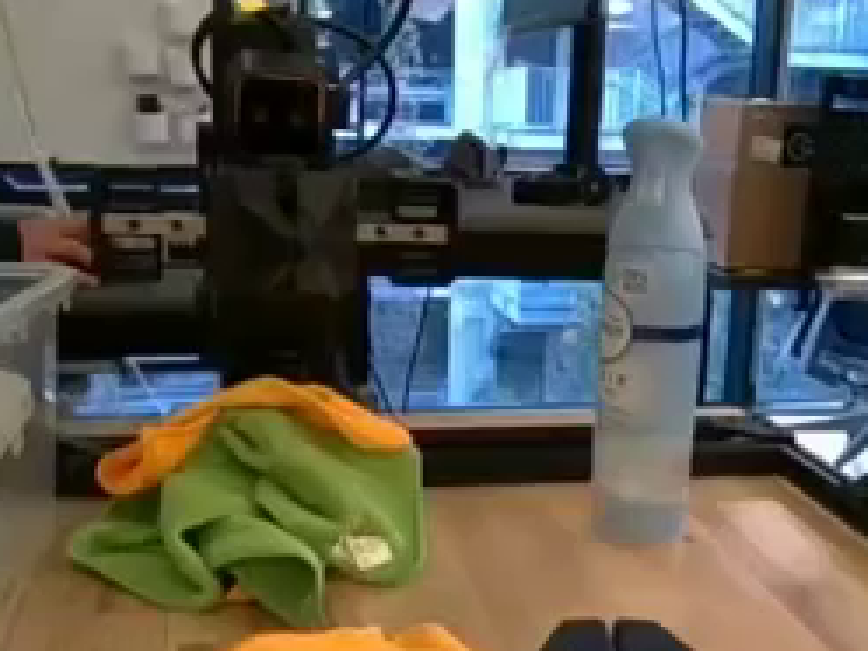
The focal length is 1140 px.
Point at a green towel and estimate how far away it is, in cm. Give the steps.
Location: (288, 505)
Edge pixels: (134, 497), (422, 537)
Apparent size = √((422 − 134)² + (537 − 497)²) = 291 px
Actual size ≈ 16.2 cm
Depth = focal length × actual size ÷ apparent size = 1140 × 16.2 ÷ 291 = 63.5 cm
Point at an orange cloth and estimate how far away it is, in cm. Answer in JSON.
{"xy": [131, 470], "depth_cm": 64.1}
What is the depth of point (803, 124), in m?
2.444
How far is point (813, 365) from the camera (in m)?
3.520
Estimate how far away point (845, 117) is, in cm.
236.7
